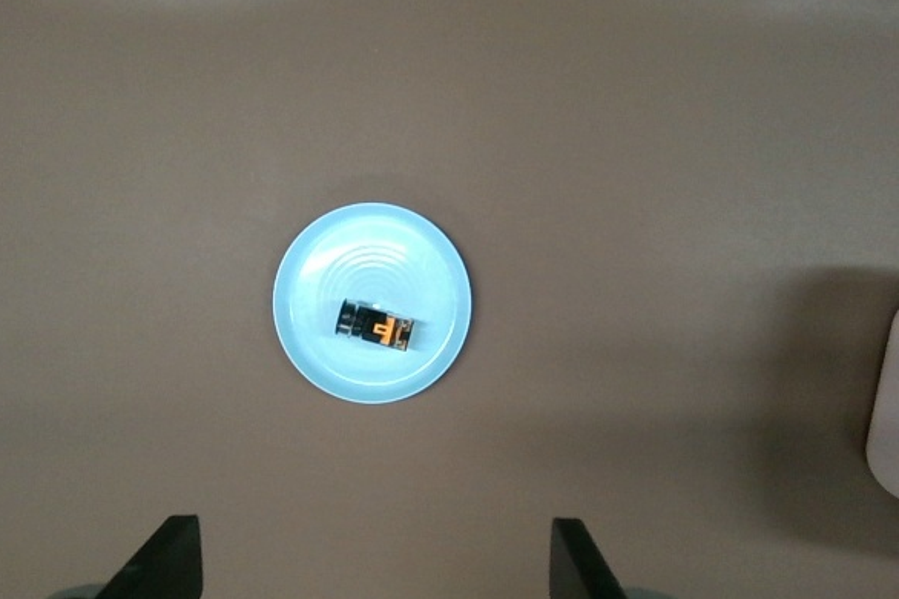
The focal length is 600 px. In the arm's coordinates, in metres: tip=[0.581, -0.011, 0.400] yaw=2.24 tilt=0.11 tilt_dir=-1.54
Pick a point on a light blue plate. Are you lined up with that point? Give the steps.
Light blue plate: at (379, 257)
Spot straight below the gripper: (441, 381)
Error right in the picture ≈ -0.054 m
Error up in the picture ≈ 0.118 m
Picture right, in the arm's axes = (cos(yaw), sin(yaw)) = (cos(2.24), sin(2.24)) = (-0.620, 0.784)
Picture up, in the arm's axes = (-sin(yaw), cos(yaw)) = (-0.784, -0.620)
Move = error right × picture right + error up × picture up = -0.054 × (-0.620, 0.784) + 0.118 × (-0.784, -0.620) = (-0.059, -0.115) m
New position = tip + move = (0.581, -0.011) + (-0.059, -0.115) = (0.522, -0.126) m
Distance to move = √((-0.059)² + (-0.115)²) = 0.129 m
Lined up (within 0.02 m)? 0.129 ≥ 0.02, so no
